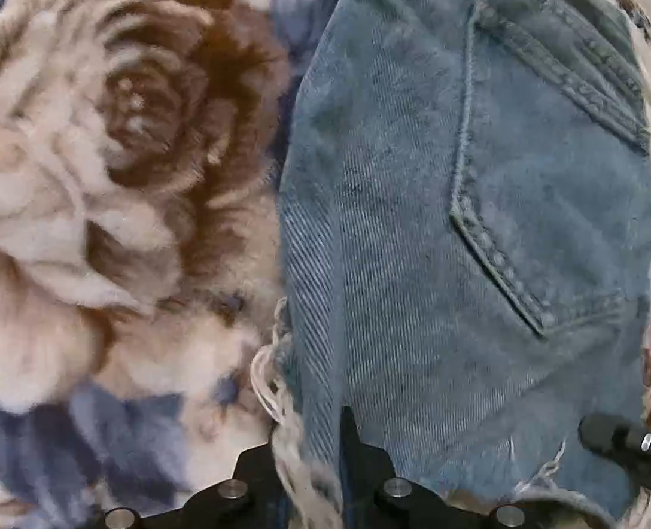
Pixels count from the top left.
Measured from the camera, pixel 322,319 is 4.4 inches away.
The front-to-back separation from the plush flowered blanket at 66,202 back to the denim shorts at 460,225 is 1.5 inches.
Looking through the camera, pixel 486,390 is about 6.5 inches away.
Comparing pixel 46,280 with pixel 266,67, the nearer to the camera is pixel 46,280.
